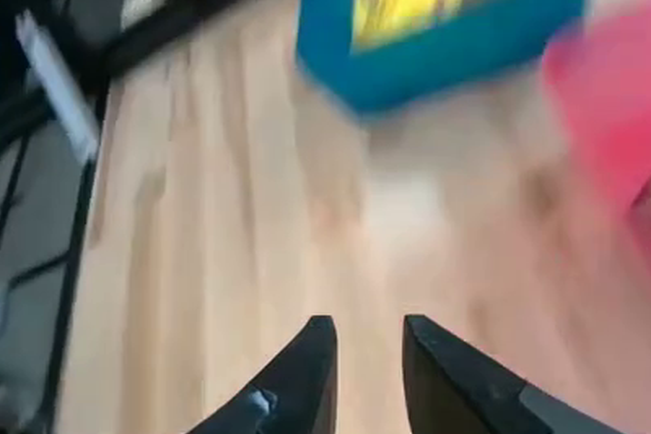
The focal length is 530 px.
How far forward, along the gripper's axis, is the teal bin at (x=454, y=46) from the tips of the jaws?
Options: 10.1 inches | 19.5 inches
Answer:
10.1 inches
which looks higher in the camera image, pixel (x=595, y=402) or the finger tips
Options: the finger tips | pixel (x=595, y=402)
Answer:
the finger tips
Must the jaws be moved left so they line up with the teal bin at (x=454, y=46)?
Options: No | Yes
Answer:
No
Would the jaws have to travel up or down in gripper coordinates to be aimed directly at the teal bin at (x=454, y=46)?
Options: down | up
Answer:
up
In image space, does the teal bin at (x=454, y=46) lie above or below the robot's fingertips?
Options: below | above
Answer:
above
